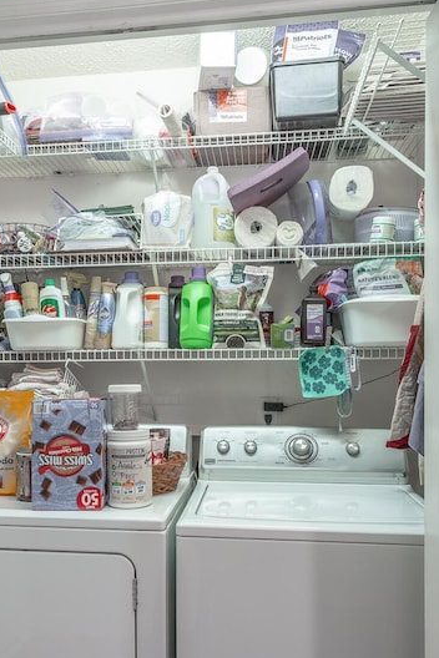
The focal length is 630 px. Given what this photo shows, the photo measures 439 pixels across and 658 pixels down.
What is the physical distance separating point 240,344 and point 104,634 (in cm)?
107

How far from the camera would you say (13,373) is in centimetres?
254

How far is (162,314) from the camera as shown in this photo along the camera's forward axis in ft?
7.64

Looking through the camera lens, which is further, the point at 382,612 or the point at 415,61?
the point at 415,61

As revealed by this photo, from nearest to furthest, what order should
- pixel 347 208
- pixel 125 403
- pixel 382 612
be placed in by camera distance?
pixel 382 612, pixel 125 403, pixel 347 208

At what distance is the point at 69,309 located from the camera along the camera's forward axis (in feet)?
7.81

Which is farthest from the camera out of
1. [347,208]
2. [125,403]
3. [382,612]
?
[347,208]

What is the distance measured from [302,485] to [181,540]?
64 cm

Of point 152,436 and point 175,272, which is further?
point 175,272

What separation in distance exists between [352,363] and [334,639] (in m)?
0.95

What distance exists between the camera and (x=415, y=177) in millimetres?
2538

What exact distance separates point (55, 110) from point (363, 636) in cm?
199

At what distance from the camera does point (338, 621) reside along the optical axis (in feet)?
5.00

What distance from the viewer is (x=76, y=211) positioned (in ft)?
7.95

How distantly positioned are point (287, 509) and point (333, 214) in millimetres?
1123

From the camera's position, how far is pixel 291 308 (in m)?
2.52

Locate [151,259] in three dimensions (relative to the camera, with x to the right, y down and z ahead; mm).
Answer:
(-250, -244, 2316)

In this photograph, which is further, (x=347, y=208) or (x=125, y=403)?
(x=347, y=208)

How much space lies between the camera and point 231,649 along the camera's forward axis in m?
1.54

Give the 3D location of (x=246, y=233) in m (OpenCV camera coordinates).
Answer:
(0.09, -0.33, 2.30)

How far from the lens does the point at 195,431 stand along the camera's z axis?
2.50m

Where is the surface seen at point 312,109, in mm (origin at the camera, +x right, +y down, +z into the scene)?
(292, -697, 2134)

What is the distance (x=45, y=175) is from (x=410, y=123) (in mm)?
1403
